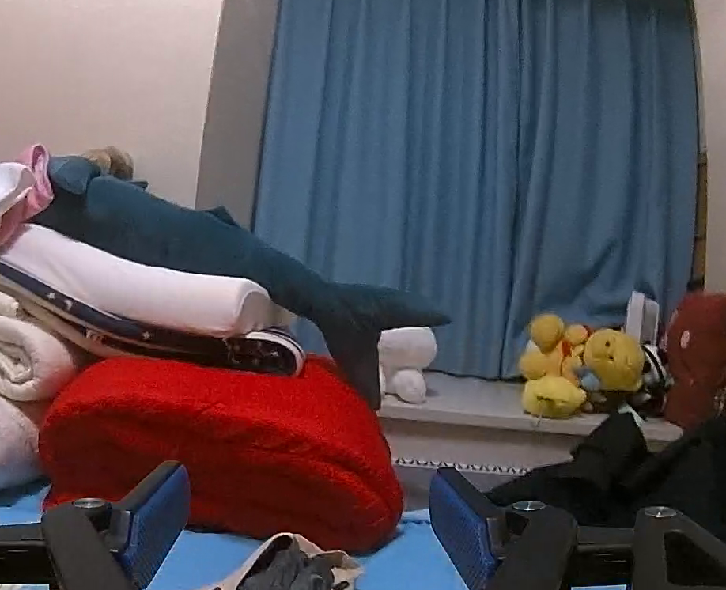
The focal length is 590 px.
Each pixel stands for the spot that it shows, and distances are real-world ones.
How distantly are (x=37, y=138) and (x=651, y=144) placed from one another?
84.14 inches

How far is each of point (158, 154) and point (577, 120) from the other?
5.043ft

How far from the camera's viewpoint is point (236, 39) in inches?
63.35

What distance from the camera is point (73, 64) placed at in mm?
1413

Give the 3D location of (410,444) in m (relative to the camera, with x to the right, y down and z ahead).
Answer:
(0.115, 0.353, 1.368)

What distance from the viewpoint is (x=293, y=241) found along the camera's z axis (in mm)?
2076

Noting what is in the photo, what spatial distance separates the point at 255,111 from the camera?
1939 mm

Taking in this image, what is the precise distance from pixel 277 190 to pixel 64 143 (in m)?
0.836

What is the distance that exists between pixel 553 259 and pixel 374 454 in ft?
4.729

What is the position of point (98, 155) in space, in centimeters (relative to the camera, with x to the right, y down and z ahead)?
(-60.0, -33.1, 123.7)

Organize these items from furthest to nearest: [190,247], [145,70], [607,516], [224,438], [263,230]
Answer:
[263,230] → [145,70] → [190,247] → [607,516] → [224,438]

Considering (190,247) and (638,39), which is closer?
(190,247)

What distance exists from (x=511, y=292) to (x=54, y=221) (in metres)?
1.538

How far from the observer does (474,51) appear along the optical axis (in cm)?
209.8

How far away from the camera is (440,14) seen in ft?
6.900

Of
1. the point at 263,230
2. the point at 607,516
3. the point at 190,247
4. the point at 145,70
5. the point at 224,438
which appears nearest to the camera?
the point at 224,438

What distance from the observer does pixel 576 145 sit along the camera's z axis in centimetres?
209.6

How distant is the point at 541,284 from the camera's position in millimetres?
2101

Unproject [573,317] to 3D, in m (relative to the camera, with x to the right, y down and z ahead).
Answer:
(0.782, 0.074, 2.091)

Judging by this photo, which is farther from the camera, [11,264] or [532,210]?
[532,210]

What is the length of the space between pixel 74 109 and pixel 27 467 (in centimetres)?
100.7

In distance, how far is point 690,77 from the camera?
207.3 cm
